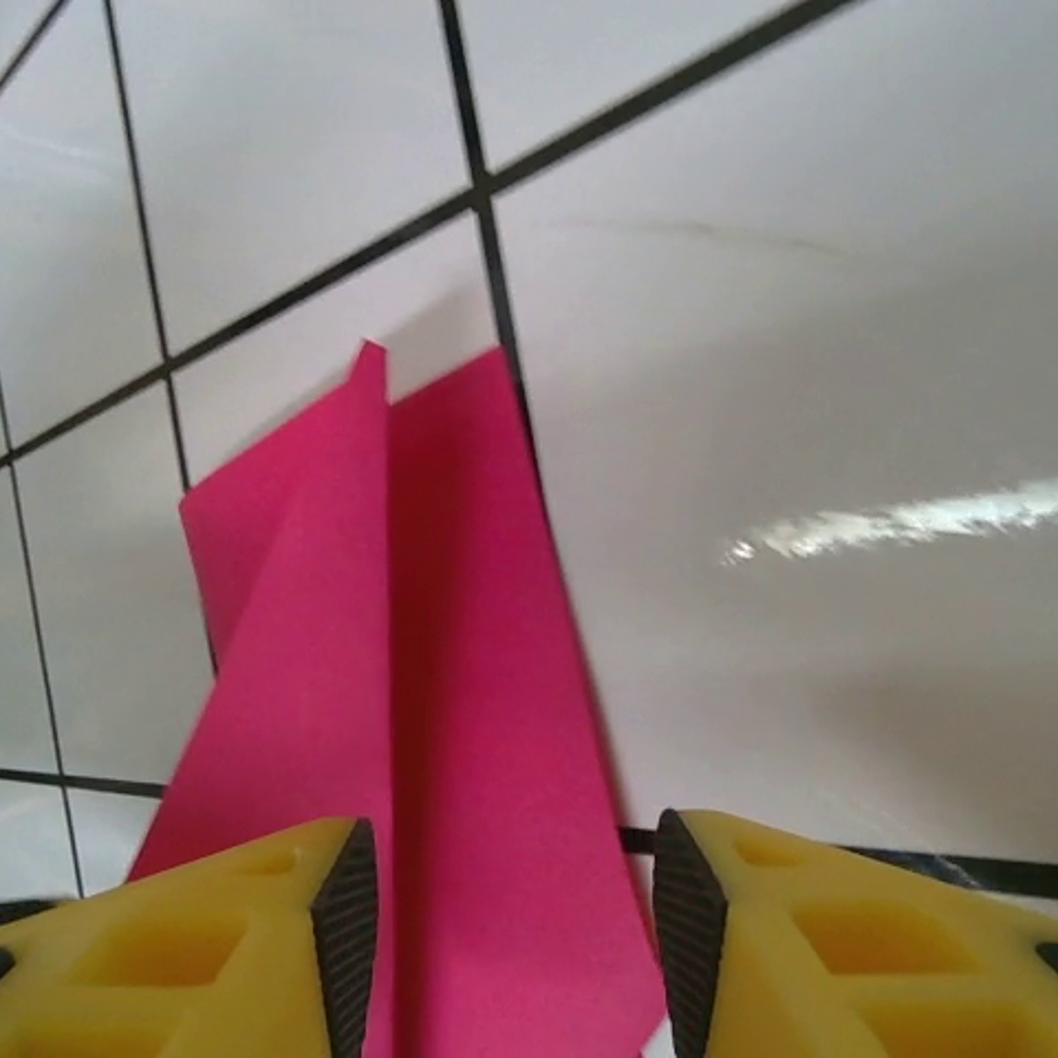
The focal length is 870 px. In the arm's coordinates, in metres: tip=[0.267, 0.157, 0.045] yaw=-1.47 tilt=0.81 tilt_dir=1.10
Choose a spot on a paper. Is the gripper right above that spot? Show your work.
Paper: at (402, 673)
Spot straight below the gripper: (688, 771)
Offset right in the picture ≈ -0.055 m
Offset up in the picture ≈ 0.007 m
Picture right, in the arm's axes = (cos(yaw), sin(yaw)) = (cos(-1.47), sin(-1.47)) = (0.101, -0.995)
Picture up, in the arm's axes = (-sin(yaw), cos(yaw)) = (0.995, 0.101)
Move = offset right × picture right + offset up × picture up = -0.055 × (0.101, -0.995) + 0.007 × (0.995, 0.101) = (0.001, 0.055) m
New position = tip + move = (0.267, 0.157) + (0.001, 0.055) = (0.268, 0.212) m
Length of the move = √(0.001² + 0.055²) = 0.055 m
Lined up (within 0.02 m)? 0.055 ≥ 0.02, so no
